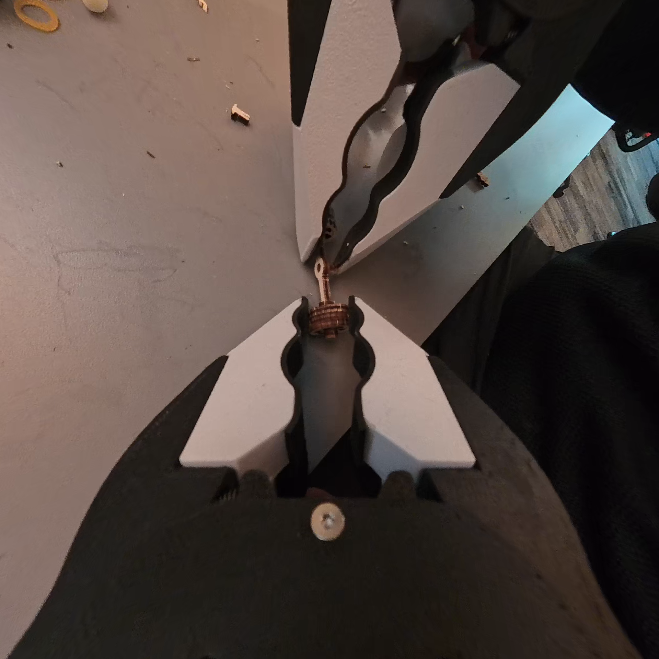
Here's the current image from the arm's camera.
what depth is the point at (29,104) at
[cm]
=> 11.0 centimeters
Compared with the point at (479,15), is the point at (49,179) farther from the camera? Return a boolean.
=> True
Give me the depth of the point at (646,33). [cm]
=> 14.5 centimeters
